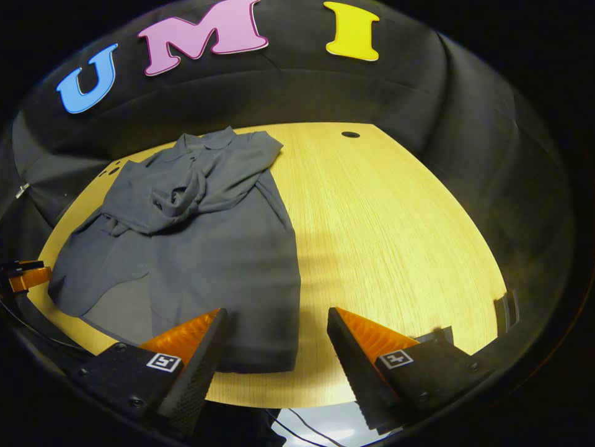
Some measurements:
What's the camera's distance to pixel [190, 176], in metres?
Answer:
0.295 m.
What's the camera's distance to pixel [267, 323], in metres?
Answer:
0.182 m.
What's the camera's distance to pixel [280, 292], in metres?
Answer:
0.209 m.
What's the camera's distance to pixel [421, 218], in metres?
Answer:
0.292 m.
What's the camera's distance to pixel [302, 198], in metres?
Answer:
0.327 m.
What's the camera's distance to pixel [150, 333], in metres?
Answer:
0.154 m.
